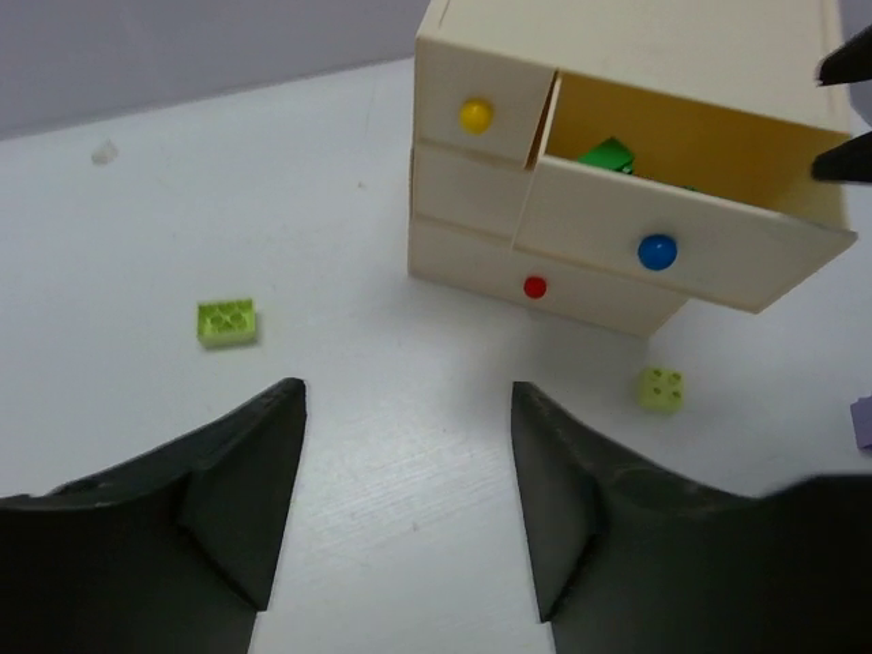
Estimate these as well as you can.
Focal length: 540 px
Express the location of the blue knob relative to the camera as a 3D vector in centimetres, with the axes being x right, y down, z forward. [11.9, -4.3, 27.3]
